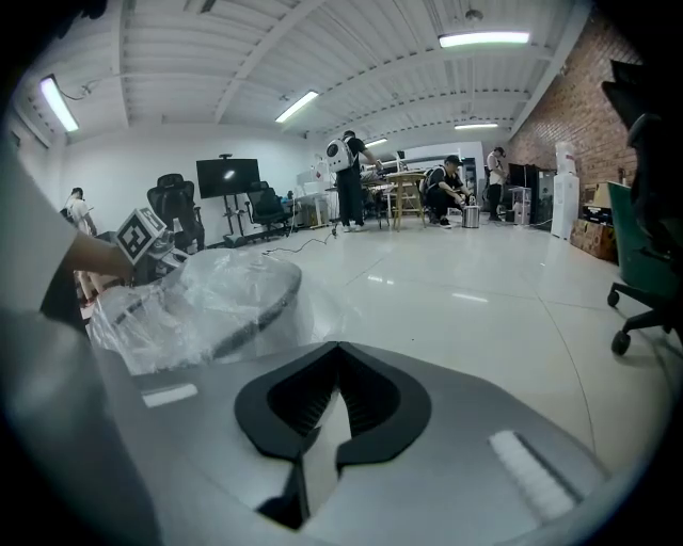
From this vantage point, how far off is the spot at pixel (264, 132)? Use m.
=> 3.056 metres.
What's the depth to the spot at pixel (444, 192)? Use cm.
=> 193.3 centimetres.
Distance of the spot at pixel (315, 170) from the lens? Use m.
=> 3.852 metres.
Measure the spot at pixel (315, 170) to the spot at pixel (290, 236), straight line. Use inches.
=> 88.6 inches.
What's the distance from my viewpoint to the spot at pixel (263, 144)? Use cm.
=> 311.6 centimetres.
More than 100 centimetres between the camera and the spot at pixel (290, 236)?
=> Yes.
